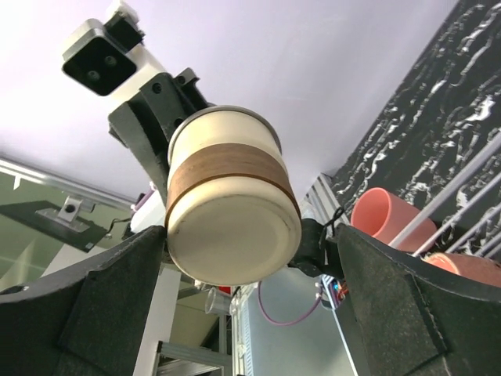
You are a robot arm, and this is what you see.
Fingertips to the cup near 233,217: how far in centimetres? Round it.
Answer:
2 cm.
